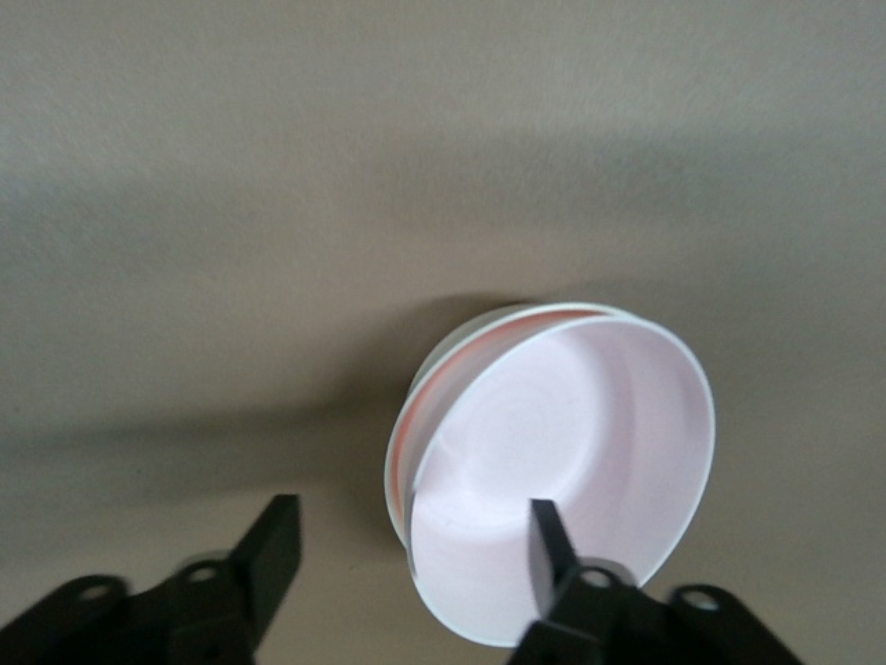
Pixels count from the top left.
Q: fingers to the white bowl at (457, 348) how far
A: 6.1 centimetres
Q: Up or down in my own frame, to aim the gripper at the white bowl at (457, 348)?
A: up
